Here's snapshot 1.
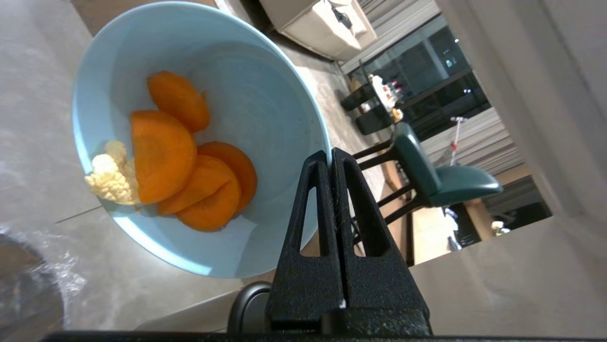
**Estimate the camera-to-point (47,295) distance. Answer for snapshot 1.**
Around 30.8 cm.

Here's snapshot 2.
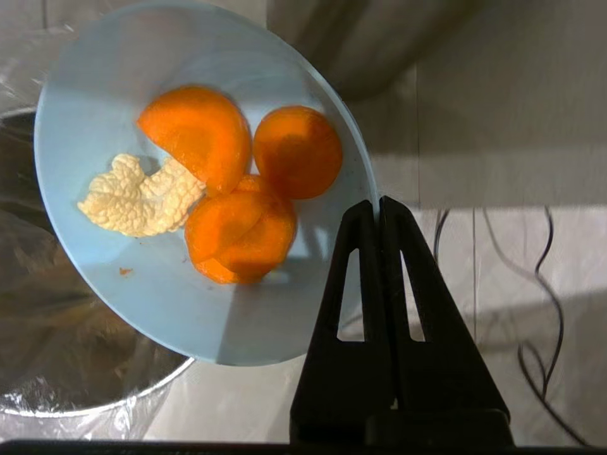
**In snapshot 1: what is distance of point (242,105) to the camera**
Around 15.6 cm.

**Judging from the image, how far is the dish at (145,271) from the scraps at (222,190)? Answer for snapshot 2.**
Around 4.8 cm.

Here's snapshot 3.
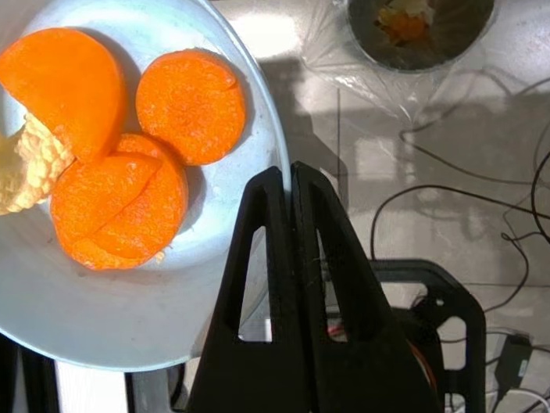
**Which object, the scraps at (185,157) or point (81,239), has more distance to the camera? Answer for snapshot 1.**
Point (81,239).

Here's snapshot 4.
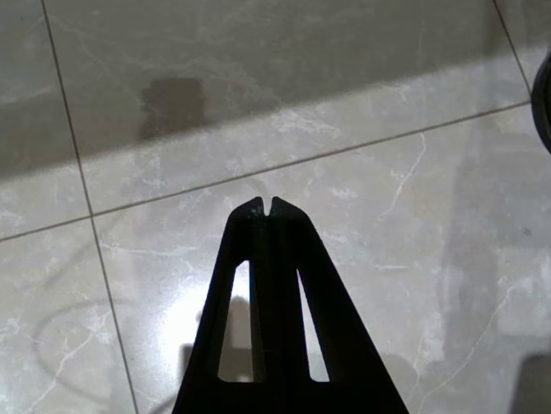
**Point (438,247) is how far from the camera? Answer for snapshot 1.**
Around 265.1 cm.

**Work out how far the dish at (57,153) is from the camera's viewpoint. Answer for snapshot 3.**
Around 14.9 cm.

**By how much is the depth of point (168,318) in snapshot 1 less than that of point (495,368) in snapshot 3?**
51.5 cm.

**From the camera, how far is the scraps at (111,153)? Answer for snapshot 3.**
Around 15.0 cm.

